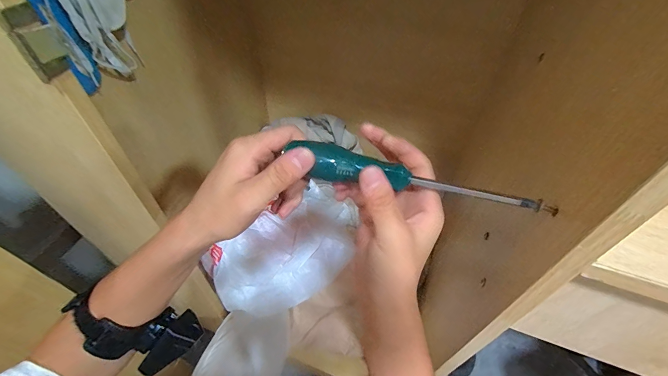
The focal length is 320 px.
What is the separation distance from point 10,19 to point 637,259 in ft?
1.46

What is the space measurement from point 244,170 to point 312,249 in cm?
44.4

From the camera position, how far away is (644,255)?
21.5cm

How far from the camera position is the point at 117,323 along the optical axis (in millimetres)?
280

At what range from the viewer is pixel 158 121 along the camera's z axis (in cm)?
65.6

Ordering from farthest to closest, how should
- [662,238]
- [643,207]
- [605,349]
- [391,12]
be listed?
[391,12]
[605,349]
[662,238]
[643,207]

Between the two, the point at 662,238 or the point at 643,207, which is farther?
the point at 662,238

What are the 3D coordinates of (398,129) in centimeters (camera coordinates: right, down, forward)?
(19.9, -18.2, 100.3)

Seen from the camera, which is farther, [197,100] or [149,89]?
[197,100]

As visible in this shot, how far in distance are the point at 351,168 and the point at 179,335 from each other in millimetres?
233

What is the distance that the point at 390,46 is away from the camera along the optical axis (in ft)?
2.89

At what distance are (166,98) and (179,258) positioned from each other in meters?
0.51

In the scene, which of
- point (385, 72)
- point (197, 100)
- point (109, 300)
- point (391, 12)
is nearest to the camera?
point (109, 300)

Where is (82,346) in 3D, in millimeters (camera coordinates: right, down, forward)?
(-218, 138, 282)

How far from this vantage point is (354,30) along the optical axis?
0.86m

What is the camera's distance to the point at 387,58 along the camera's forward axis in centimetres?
90.3

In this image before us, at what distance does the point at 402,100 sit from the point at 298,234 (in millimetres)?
521

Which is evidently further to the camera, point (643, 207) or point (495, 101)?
point (495, 101)

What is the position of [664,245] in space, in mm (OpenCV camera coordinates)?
(226, 40, 223)

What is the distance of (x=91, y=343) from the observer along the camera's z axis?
28.2 centimetres

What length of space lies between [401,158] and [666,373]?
1.055 feet

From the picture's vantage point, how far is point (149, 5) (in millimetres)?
560

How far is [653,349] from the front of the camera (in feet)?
0.93
